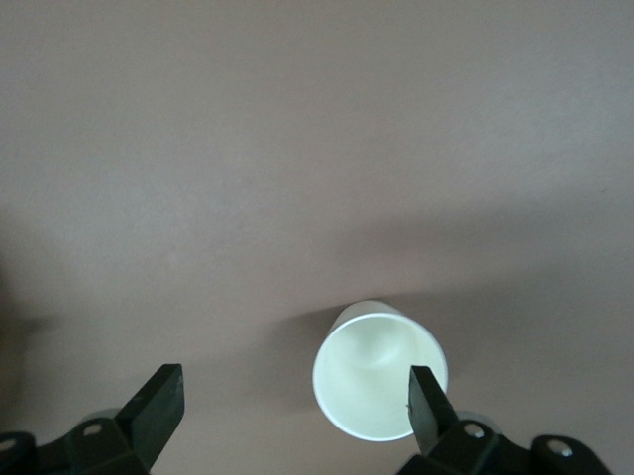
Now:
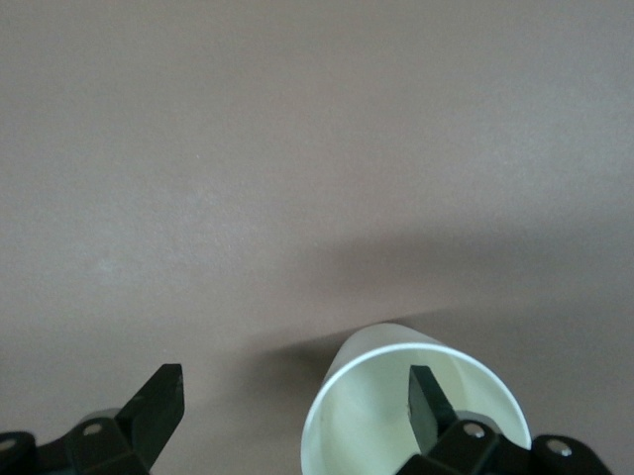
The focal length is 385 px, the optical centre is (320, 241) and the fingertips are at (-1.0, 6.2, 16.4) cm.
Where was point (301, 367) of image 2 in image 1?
[308, 331]
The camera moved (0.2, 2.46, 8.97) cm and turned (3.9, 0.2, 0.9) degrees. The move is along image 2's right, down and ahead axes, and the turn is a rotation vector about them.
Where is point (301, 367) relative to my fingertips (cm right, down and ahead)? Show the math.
Match in image 1: (308, 331)
Lens distortion: small
Corrected for the turn = (308, 331) rotated by (-3.9, -0.2, -0.9) degrees = (308, 359)
Disparity in y = 359 - 367 = -8 px, too small to triangulate
Estimated depth ≈ 21.2 cm
Right of the camera = (x - centre x) * depth / focal length = (301 - 320) * 21.2 / 385 = -1.0 cm
Down from the camera = (y - centre y) * depth / focal length = (367 - 241) * 21.2 / 385 = 6.9 cm
Offset = (right, down, depth) - fingertips = (-1.0, 6.9, 21.2) - (-1.0, 6.2, 16.4) = (0.0, 0.7, 4.8) cm
Is that point where the fingertips would close? no
